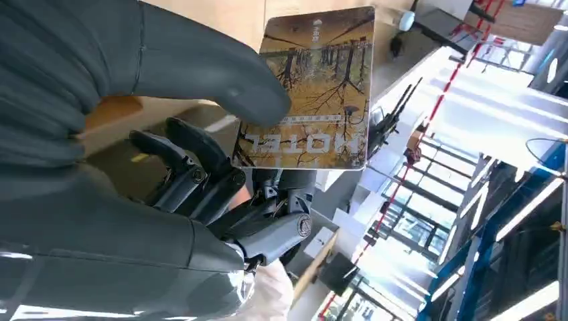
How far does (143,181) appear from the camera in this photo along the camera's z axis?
38.9 cm
